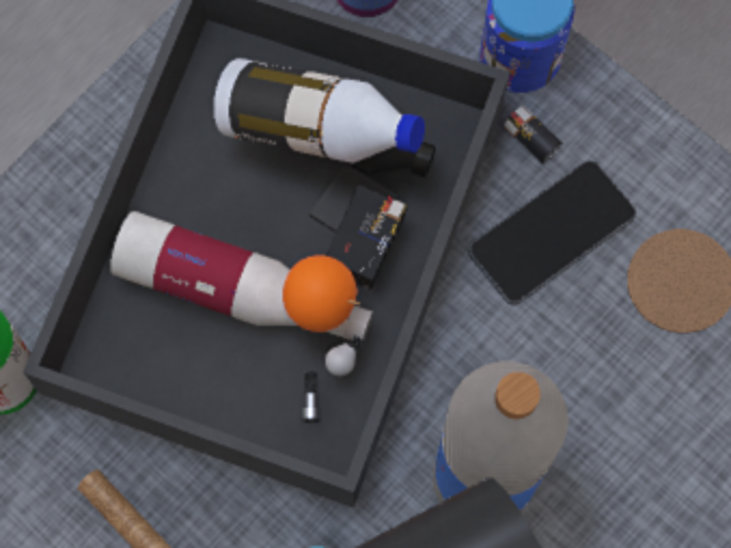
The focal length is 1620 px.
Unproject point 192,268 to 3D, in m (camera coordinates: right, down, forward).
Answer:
(-0.150, -0.005, 1.411)

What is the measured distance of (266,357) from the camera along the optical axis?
1447 millimetres

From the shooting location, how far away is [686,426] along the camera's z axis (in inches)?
56.44

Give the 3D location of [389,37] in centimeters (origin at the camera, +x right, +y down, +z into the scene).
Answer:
(2.0, -20.8, 146.5)

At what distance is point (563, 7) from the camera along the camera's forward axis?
142.9cm

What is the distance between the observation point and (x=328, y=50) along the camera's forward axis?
1.520 meters

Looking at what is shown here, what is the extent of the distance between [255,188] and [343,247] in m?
0.120

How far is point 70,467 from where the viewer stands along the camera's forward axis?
1418mm

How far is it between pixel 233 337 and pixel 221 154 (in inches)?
6.95

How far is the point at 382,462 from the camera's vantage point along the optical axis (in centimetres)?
142.1

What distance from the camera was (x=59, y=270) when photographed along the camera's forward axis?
147.5 cm

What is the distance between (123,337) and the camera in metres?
1.452

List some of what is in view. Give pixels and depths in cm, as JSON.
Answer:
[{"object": "jar", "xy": [527, 24], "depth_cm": 142.4}, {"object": "bottle", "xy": [501, 432], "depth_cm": 115.0}]
